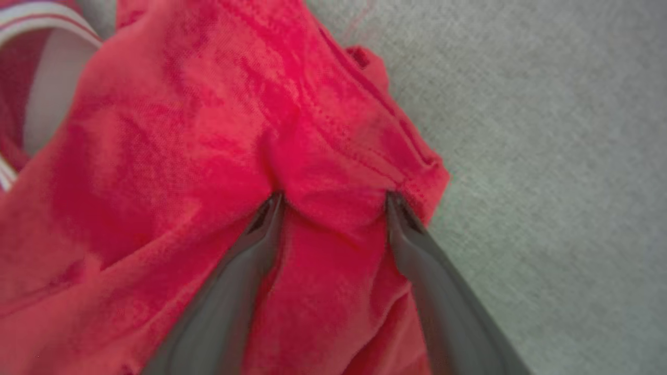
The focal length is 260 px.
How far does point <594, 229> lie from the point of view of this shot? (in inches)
About 3.7 in from the camera.
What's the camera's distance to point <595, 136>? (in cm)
Close to 8.7 cm.
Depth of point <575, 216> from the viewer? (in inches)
I'd estimate 3.7 in.
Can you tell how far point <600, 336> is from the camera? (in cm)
Its depth is about 10.5 cm.
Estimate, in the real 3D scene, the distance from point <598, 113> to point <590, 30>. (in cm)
It comes to 2.9 cm.
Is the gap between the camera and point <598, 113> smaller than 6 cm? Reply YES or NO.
NO.
